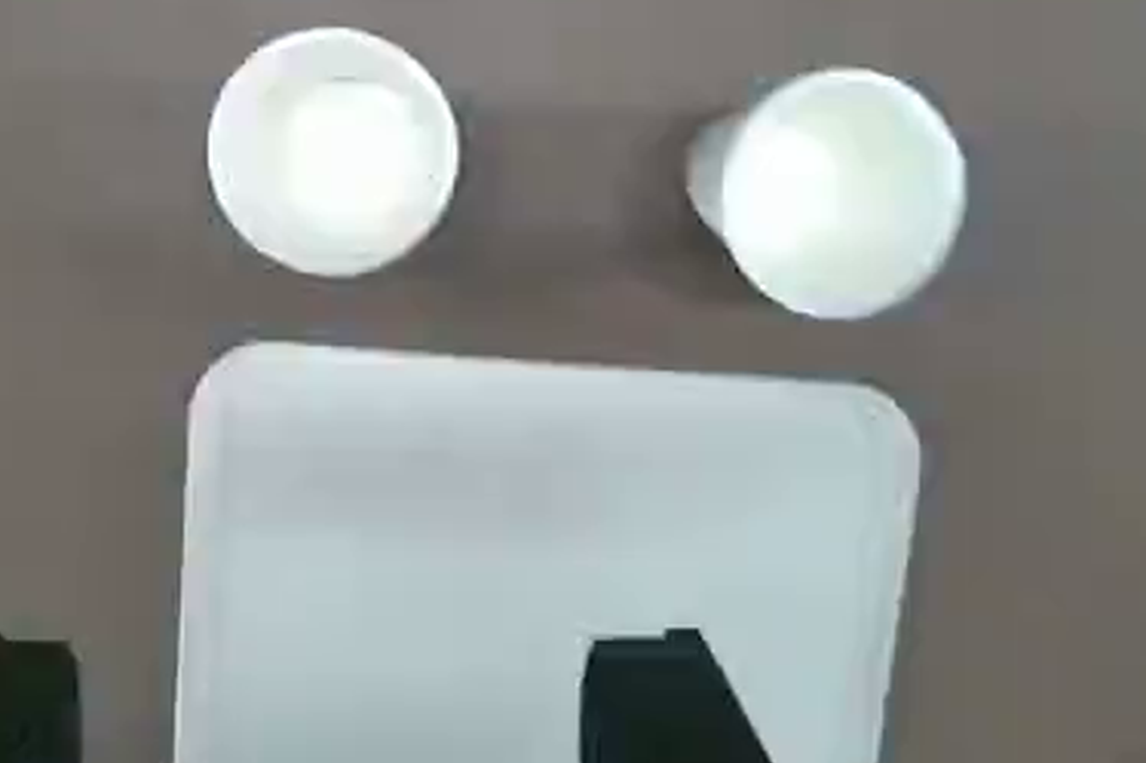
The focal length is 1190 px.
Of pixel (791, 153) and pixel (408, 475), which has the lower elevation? pixel (408, 475)
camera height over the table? 488 millimeters
